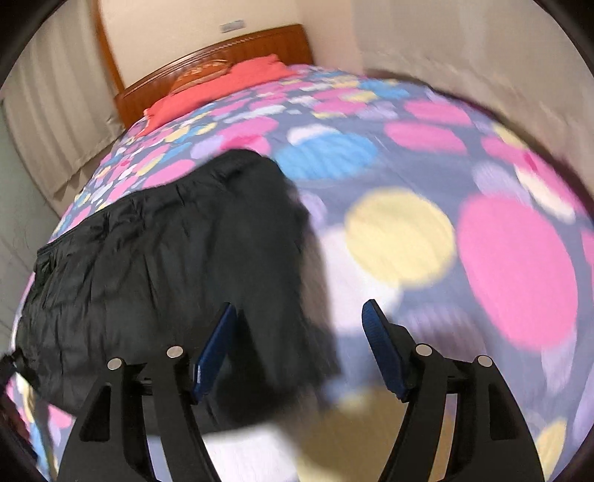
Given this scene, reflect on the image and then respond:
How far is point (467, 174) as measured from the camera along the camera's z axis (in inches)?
8.33

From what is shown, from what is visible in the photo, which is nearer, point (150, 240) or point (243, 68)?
point (150, 240)

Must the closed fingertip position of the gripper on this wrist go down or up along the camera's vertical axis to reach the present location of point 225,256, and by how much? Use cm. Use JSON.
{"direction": "up", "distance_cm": 3.1}

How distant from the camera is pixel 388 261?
172 mm

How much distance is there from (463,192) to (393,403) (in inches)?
8.42

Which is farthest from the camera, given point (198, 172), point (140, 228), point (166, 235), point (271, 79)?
point (271, 79)

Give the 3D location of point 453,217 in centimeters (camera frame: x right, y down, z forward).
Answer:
(14.5, -2.9, 18.0)

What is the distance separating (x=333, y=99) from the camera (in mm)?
486

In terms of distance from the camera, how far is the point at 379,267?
0.17m

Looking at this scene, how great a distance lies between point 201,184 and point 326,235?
5.94 inches

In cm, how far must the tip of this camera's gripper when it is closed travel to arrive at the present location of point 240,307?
3.8

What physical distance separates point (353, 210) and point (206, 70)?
1271mm

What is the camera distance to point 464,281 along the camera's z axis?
0.14 m

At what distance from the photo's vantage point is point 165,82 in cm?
106.2

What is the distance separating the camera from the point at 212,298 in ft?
0.47

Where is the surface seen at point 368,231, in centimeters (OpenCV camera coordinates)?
(5.9, -1.5, 19.4)

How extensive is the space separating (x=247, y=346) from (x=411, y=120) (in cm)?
42.4

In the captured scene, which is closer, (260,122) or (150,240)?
(150,240)

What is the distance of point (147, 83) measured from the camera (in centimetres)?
101.1

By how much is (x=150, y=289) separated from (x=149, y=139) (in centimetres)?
98.6

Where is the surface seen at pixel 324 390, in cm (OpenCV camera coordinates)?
(1.5, 9.0, 12.4)

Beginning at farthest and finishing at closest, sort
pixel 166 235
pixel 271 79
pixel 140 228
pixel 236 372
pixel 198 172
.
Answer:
pixel 271 79, pixel 198 172, pixel 140 228, pixel 166 235, pixel 236 372

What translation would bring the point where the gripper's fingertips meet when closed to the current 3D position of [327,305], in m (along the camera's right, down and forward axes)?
(0.019, 0.005, 0.033)

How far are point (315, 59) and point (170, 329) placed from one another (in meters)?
1.71

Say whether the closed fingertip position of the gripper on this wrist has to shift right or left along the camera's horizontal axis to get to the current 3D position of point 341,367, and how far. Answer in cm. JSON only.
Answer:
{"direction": "right", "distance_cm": 2.6}

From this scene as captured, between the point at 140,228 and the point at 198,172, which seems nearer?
the point at 140,228

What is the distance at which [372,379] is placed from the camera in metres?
0.12
